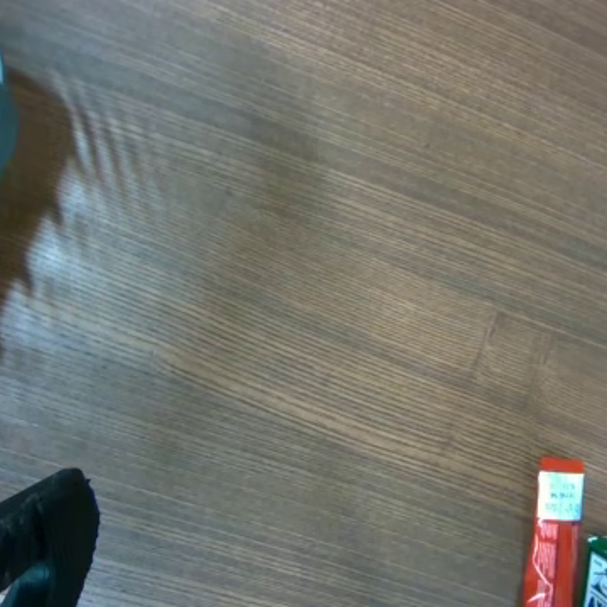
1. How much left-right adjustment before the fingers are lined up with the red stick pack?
Approximately 10.5 centimetres to the right.
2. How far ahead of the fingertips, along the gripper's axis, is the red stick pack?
15.0 centimetres in the pointing direction.
